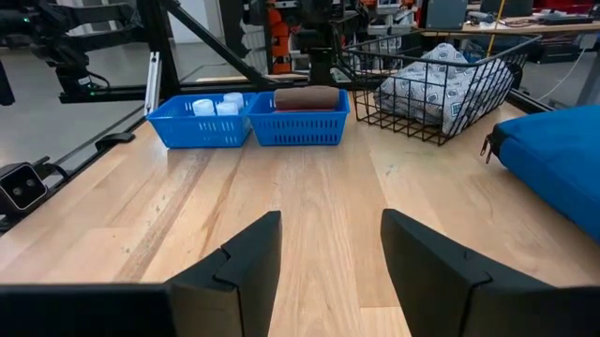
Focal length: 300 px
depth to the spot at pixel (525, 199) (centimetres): 33
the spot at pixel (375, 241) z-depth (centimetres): 29
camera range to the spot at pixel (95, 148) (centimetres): 52
